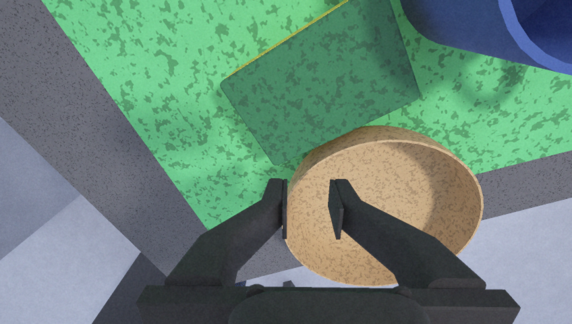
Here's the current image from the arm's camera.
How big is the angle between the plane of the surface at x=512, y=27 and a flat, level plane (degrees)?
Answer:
0
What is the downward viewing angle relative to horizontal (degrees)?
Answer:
60
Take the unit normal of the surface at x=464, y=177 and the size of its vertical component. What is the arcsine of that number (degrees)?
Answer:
5
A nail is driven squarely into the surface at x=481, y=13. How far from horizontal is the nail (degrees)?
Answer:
0
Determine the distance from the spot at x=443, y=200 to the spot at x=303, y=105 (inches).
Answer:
5.7
